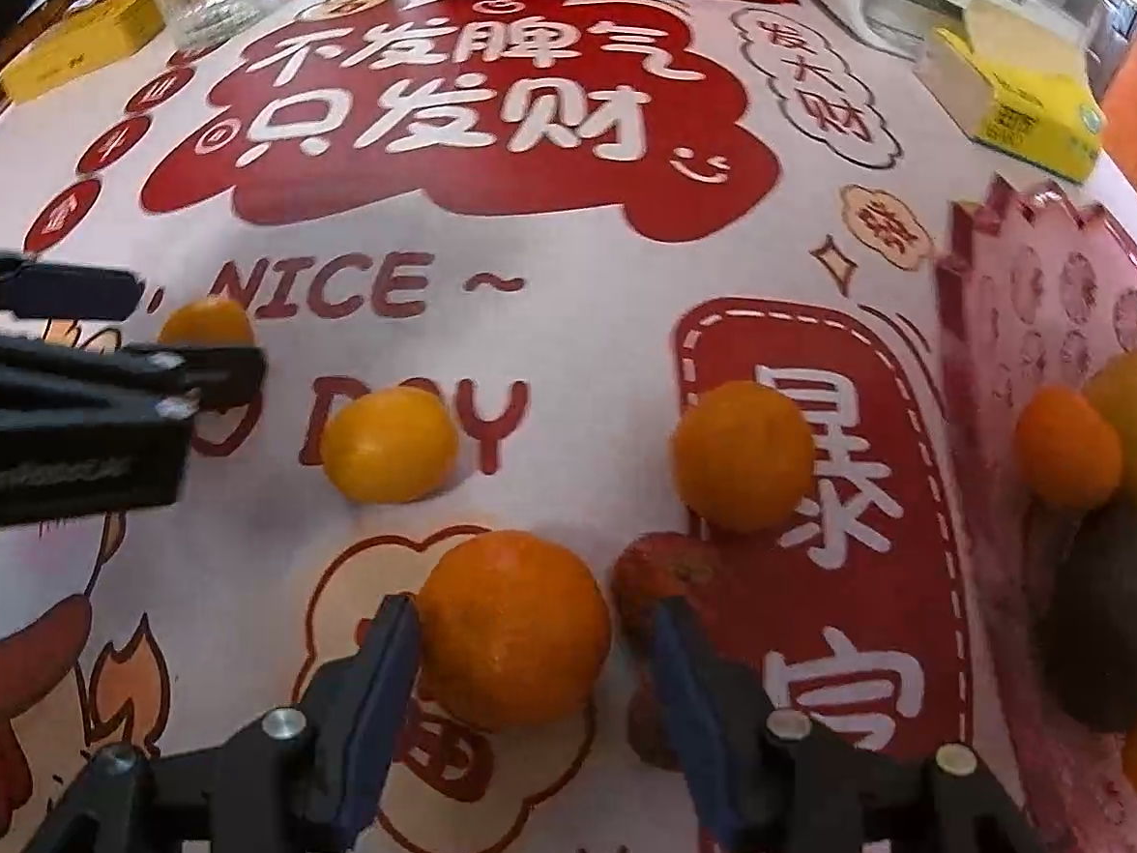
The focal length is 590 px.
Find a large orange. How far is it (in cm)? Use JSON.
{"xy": [515, 628], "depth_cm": 11.2}
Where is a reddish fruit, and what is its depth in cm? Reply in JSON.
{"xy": [663, 579], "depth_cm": 12.8}
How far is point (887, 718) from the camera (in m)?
0.134
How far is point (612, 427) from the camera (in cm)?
17.4
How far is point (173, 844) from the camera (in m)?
0.060
